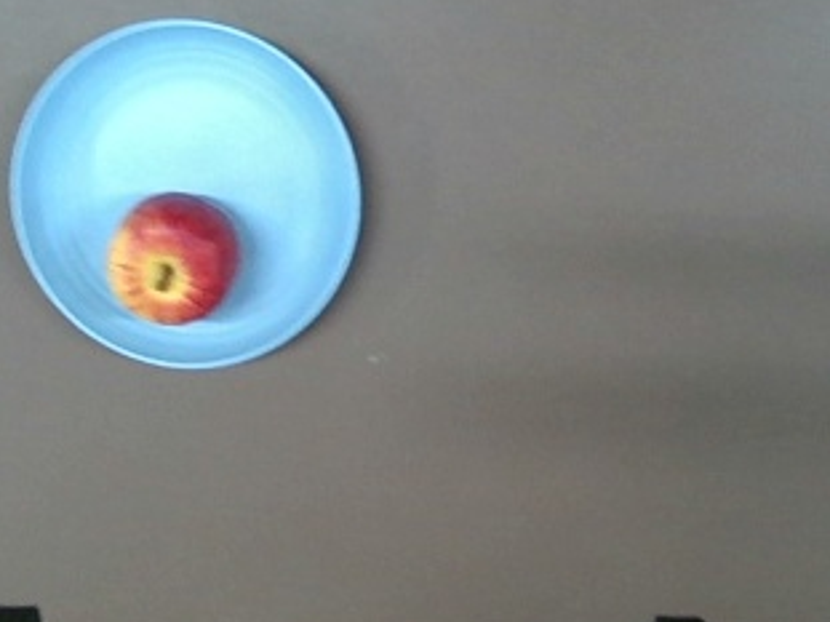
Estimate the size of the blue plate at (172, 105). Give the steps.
True size ~ 20.0 cm
Edges: (12, 193), (358, 193)
Size in the image = 358 - 12 = 346 px
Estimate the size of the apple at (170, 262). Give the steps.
True size ~ 7.3 cm
Edges: (127, 306), (221, 211)
Size in the image = sqrt((221 - 127)**2 + (306 - 211)**2) = 134 px
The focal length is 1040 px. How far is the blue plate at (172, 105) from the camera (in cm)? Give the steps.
Distance from the camera = focal length * true size / size in the image = 1040 * 20.0 / 346 = 60.1 cm
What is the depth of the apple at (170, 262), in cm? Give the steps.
Distance from the camera = focal length * true size / size in the image = 1040 * 7.3 / 134 = 56.7 cm
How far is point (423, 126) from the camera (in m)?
0.605
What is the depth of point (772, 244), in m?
0.612
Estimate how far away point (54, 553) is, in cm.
65.5
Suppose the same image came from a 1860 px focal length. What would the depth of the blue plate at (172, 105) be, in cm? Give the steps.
Distance from the camera = focal length * true size / size in the image = 1860 * 20.0 / 346 = 107.5 cm
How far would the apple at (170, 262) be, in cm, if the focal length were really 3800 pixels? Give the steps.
Distance from the camera = focal length * true size / size in the image = 3800 * 7.3 / 134 = 207.0 cm
